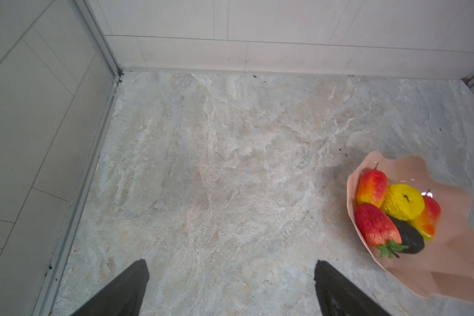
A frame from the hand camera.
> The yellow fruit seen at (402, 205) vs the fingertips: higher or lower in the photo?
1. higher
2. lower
1. higher
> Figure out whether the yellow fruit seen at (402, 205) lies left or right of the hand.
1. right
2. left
1. right
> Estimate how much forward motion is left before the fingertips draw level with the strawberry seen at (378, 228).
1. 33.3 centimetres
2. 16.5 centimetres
2. 16.5 centimetres
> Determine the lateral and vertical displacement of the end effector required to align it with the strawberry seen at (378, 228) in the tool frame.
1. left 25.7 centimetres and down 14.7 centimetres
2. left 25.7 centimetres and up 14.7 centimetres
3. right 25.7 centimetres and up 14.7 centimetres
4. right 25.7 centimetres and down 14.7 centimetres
4. right 25.7 centimetres and down 14.7 centimetres
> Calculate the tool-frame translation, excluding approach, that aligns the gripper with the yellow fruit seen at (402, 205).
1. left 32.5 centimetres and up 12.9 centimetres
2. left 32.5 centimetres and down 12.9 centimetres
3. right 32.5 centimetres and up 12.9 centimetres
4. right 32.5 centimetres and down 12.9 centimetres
4. right 32.5 centimetres and down 12.9 centimetres
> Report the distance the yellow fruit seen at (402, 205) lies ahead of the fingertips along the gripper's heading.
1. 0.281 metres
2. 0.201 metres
2. 0.201 metres
